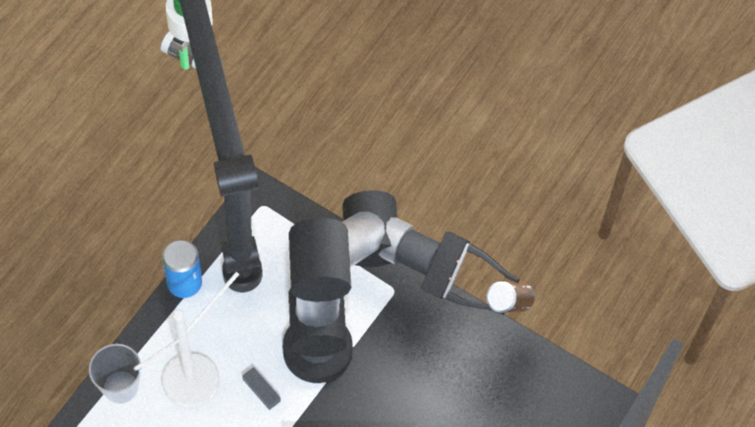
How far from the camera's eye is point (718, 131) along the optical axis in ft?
12.722

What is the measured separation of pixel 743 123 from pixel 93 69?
5.463 ft

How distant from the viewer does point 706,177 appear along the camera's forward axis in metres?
3.823

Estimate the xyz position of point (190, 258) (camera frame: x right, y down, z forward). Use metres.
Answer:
(-0.339, 0.082, 3.131)

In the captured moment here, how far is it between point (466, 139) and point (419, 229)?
11.20 inches

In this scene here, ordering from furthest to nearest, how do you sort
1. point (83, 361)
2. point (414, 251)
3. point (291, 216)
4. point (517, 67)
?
point (517, 67)
point (83, 361)
point (291, 216)
point (414, 251)

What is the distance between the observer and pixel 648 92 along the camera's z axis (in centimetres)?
445.9

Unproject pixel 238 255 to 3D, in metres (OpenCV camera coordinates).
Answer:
(-0.252, 0.076, 3.113)

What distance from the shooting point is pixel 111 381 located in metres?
3.006

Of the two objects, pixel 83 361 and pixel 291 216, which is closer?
pixel 291 216

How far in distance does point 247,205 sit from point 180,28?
44.0 cm

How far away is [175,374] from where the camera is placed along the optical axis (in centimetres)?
314.3

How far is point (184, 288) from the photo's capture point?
3.187 meters

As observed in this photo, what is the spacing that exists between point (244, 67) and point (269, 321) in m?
1.387

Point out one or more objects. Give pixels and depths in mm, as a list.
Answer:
- can (182, 269): 3121 mm
- cup (116, 373): 3013 mm

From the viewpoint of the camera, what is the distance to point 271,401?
311.7cm

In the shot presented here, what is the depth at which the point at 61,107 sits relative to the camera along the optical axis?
14.412 feet

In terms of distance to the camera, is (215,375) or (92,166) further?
(92,166)
